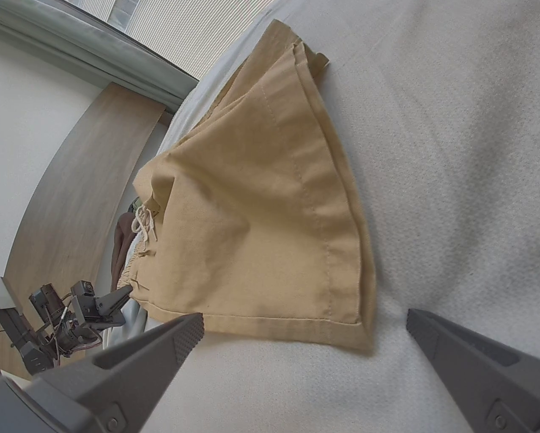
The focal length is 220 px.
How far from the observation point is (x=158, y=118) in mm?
1189

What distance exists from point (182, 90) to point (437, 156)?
1.380 meters

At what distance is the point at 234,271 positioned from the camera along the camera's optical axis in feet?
0.492

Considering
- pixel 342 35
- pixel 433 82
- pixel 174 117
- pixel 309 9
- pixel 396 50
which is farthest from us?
pixel 174 117

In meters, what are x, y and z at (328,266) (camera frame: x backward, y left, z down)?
(-0.098, -0.027, 0.023)

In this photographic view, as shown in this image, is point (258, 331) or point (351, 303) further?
point (258, 331)

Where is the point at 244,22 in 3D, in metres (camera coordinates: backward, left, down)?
(-0.822, 0.154, -0.908)

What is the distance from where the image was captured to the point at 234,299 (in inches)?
5.56

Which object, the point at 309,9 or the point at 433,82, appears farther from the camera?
the point at 309,9

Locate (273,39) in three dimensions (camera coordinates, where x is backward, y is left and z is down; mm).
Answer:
(-187, 2, -182)

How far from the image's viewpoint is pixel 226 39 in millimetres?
905

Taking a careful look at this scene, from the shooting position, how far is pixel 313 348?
0.294 ft

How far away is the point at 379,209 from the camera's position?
0.274 feet

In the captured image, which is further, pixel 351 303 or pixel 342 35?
pixel 342 35

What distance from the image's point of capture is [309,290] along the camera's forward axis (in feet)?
0.335

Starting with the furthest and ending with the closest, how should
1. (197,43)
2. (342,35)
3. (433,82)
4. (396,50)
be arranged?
(197,43), (342,35), (396,50), (433,82)

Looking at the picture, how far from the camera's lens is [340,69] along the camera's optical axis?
0.431 feet

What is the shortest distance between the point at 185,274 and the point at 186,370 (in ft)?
0.322

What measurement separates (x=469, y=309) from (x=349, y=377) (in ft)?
0.168

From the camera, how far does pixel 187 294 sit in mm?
159

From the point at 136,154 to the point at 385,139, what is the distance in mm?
1263

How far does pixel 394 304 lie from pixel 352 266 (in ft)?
0.077

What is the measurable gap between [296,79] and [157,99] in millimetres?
1411
